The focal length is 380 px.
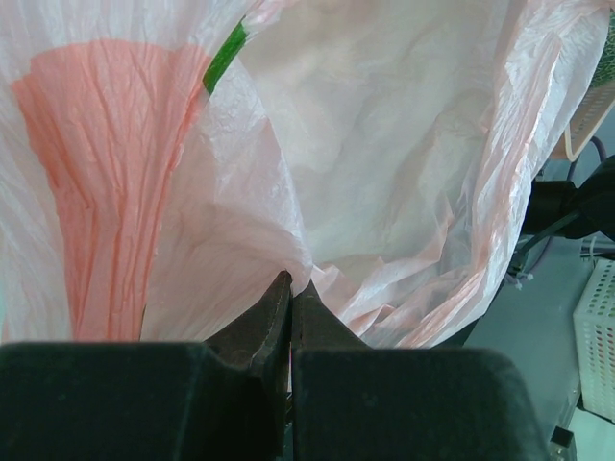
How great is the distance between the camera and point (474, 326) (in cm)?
41.3

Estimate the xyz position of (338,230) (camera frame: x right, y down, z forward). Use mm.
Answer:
(22, -4, 284)

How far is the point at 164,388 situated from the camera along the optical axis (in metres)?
0.031

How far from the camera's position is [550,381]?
2.012ft

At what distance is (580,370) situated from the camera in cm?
72.1

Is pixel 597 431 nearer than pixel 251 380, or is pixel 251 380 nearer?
pixel 251 380

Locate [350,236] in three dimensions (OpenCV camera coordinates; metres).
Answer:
(0.031, 0.001, 0.289)

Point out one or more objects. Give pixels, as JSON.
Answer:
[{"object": "thin film", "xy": [384, 144]}]

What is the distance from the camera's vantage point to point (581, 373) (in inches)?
28.52

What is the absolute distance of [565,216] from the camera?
377mm

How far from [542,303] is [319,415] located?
25.11 inches

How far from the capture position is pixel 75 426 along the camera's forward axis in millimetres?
29

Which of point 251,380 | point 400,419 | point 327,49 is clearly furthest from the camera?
point 327,49

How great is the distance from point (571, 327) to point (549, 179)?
12.54 inches

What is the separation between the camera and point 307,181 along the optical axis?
10.40 inches

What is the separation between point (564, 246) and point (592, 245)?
107mm

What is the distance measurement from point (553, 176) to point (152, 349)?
614mm

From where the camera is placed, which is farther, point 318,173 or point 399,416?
point 318,173
